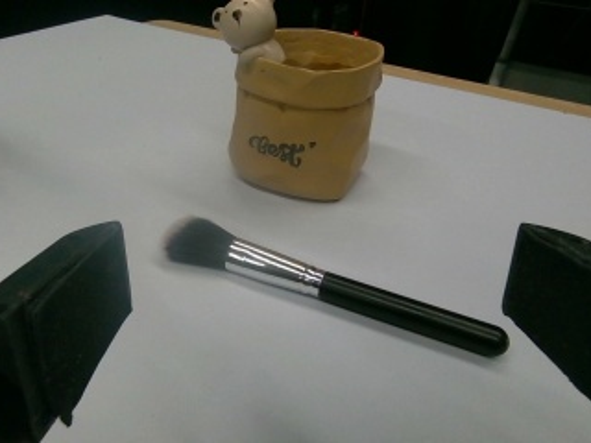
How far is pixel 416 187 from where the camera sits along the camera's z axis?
0.251 meters

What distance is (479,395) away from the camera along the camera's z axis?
14.6 centimetres

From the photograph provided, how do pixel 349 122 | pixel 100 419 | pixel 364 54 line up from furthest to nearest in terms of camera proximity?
1. pixel 364 54
2. pixel 349 122
3. pixel 100 419

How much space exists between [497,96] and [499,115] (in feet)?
0.366

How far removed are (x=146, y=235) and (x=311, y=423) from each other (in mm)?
126

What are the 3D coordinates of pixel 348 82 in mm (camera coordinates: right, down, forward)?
(24, -65, 189)

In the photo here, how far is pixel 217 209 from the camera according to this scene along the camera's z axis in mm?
227

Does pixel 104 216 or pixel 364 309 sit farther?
pixel 104 216

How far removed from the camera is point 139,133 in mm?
297

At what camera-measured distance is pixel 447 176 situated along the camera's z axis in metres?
0.261

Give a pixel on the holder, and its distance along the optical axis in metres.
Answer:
[305,111], 0.197 metres

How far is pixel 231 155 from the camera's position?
242 millimetres

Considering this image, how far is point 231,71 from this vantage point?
0.408 meters

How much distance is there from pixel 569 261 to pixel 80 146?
0.295 meters

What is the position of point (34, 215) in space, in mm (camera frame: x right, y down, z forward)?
(-147, -4, 219)

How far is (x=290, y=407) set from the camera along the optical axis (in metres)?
0.141

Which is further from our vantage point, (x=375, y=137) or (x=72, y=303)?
(x=375, y=137)
